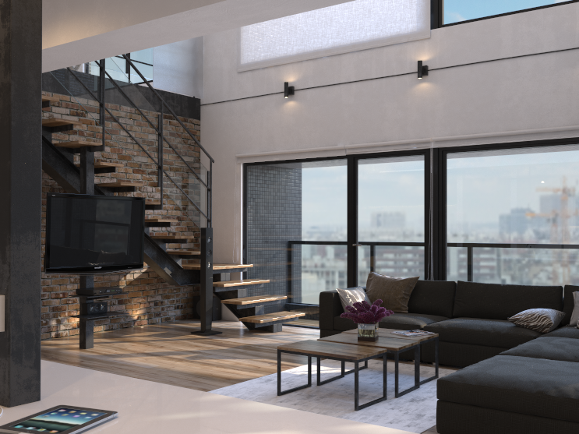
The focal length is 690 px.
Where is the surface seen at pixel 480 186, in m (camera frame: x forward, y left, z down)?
(7.19, -1.94, -0.31)

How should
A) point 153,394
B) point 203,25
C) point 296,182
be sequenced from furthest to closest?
point 296,182 → point 203,25 → point 153,394

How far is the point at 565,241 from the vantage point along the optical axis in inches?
265

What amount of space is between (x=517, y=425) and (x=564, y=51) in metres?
4.23

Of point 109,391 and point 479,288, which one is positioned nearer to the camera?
point 109,391

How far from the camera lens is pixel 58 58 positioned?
415cm

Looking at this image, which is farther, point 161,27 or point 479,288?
point 479,288

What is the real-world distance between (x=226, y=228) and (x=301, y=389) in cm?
418

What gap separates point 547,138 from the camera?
673 centimetres

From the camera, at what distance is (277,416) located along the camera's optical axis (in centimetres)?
174

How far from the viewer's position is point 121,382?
2085 millimetres

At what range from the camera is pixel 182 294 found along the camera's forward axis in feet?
29.4

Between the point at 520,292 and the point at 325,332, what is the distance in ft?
5.95

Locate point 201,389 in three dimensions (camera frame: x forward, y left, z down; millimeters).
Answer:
(5060, 651, 1272)

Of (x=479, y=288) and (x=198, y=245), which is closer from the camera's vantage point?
(x=479, y=288)

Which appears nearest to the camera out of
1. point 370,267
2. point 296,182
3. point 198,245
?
point 370,267

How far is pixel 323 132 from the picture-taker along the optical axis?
26.8 feet

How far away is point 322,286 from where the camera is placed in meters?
8.23

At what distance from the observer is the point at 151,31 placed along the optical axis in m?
3.61

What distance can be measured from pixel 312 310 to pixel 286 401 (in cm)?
361

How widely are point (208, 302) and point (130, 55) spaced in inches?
126

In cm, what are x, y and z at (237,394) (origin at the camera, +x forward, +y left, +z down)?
(488, 37, 126)

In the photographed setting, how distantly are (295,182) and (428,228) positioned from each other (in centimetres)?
182
